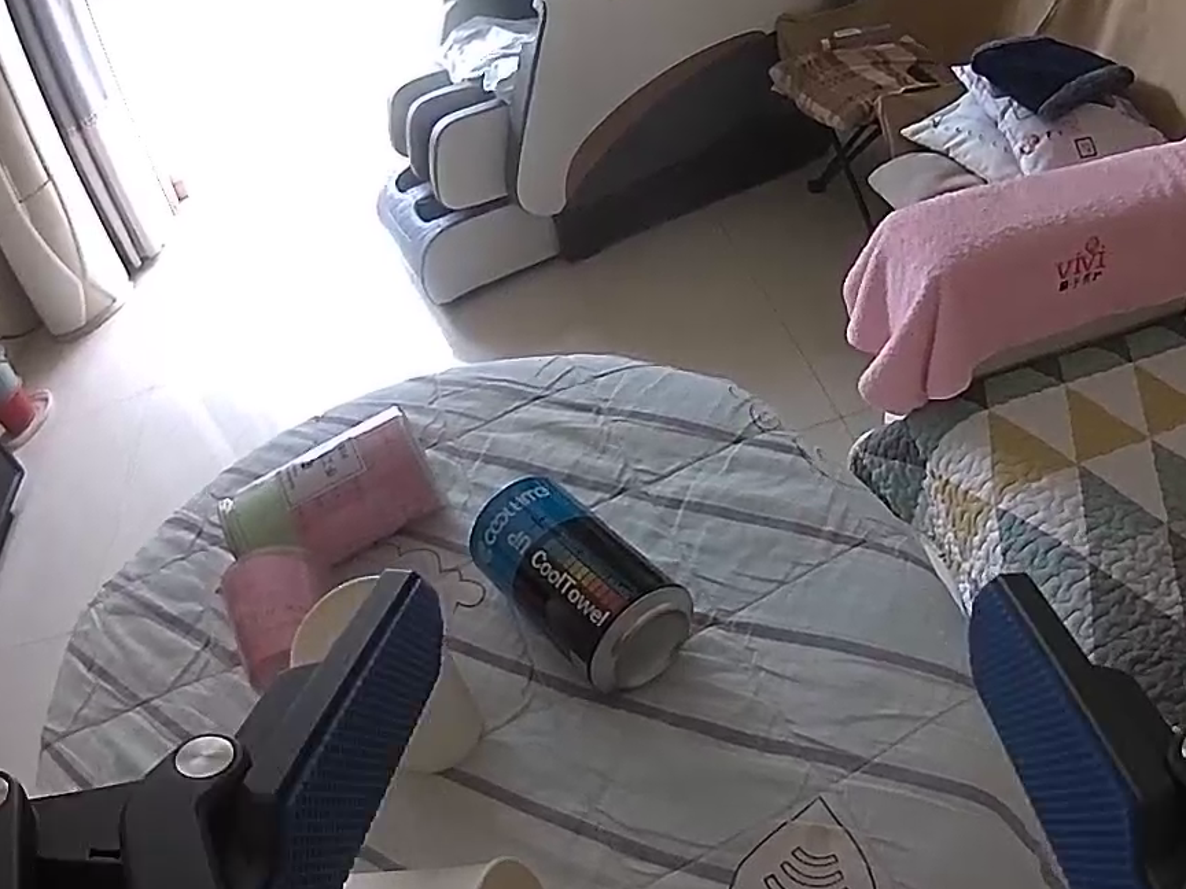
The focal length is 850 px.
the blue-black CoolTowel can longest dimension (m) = 0.124
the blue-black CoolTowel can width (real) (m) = 0.060
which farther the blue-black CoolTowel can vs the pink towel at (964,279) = pink towel
